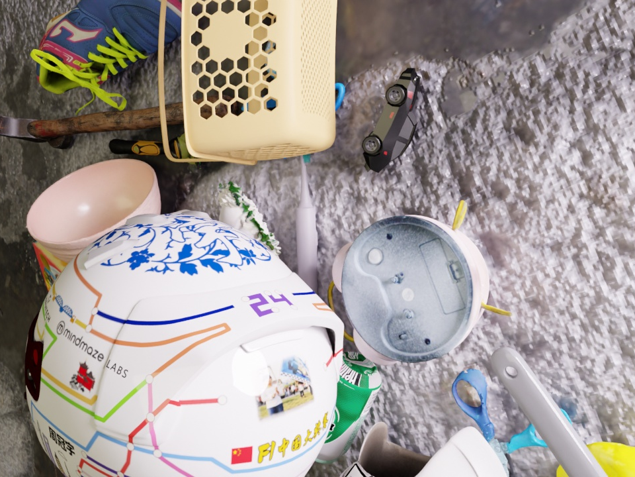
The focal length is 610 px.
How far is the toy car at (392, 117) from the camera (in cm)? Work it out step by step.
Opposite edges: (416, 70), (369, 170)
Physical span across the view ~ 9.2 cm
Span in pixels = sqrt((416 - 369)**2 + (170 - 70)**2) = 110 px
Distance = focal length * physical span / span in pixels = 610 * 9.2 / 110 = 51.0 cm
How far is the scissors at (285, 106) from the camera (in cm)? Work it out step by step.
Opposite edges: (281, 33), (280, 158)
Physical span across the view ~ 12.2 cm
Span in pixels = sqrt((281 - 280)**2 + (158 - 33)**2) = 125 px
Distance = focal length * physical span / span in pixels = 610 * 12.2 / 125 = 59.5 cm
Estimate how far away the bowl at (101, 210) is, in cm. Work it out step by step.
Opposite edges: (32, 237), (155, 171)
Physical span across the view ~ 16.0 cm
Span in pixels = sqrt((155 - 32)**2 + (237 - 171)**2) = 140 px
Distance = focal length * physical span / span in pixels = 610 * 16.0 / 140 = 69.7 cm
